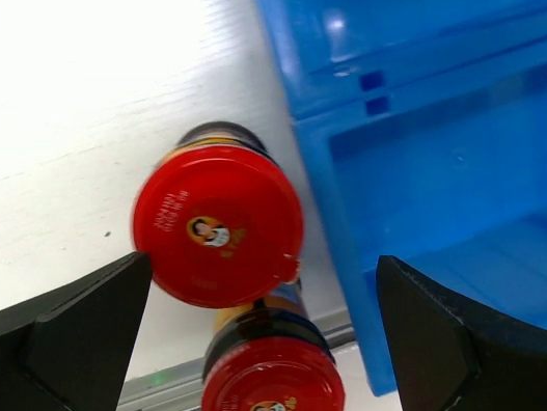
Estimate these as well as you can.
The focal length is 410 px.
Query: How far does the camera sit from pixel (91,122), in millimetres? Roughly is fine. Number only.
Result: 265
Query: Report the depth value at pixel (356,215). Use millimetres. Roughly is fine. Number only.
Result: 300
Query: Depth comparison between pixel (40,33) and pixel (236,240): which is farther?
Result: pixel (40,33)
